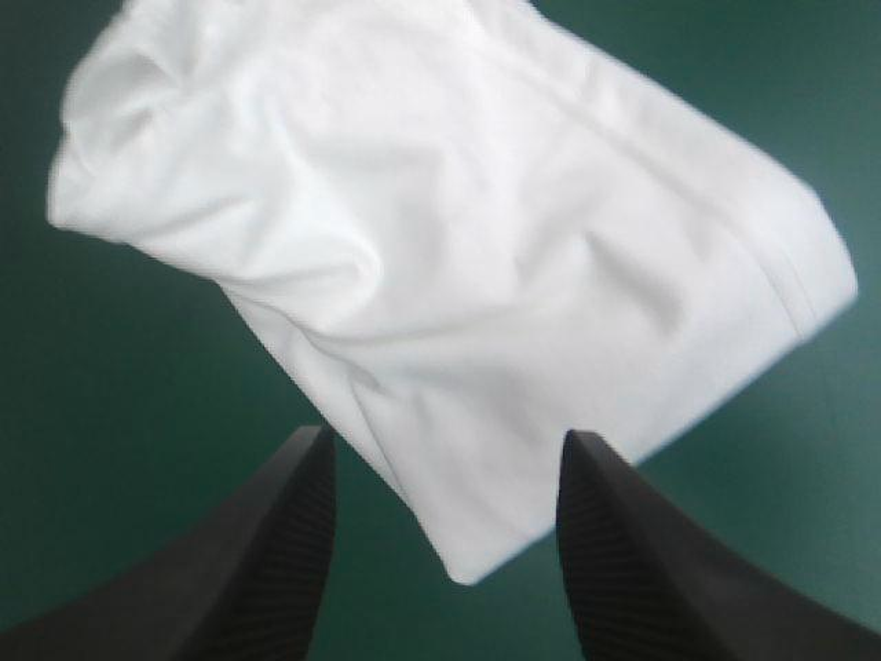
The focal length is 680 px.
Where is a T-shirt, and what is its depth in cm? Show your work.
Pixel: (454, 263)
Endpoints: (290, 375), (585, 43)
Apparent span = √((585 − 290)² + (375 − 43)²) = 444 px
Physical span ≈ 17.2 cm
Depth = focal length × physical span ÷ apparent span = 680 × 17.2 ÷ 444 = 26.3 cm
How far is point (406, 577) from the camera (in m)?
0.26
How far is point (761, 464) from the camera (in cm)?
21.7
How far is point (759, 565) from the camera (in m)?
0.21
